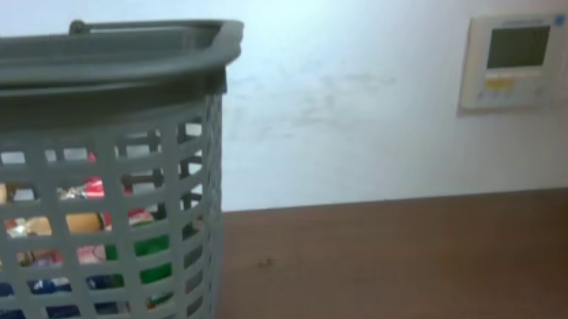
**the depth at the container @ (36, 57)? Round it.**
46cm

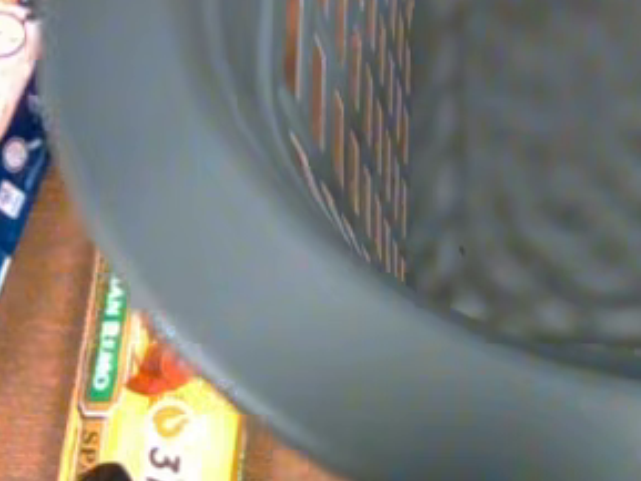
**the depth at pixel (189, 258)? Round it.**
7cm

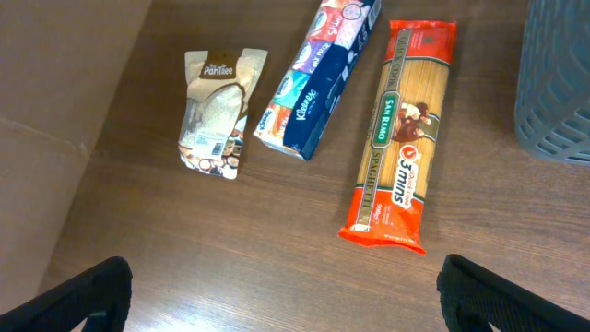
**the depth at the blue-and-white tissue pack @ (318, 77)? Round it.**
40cm

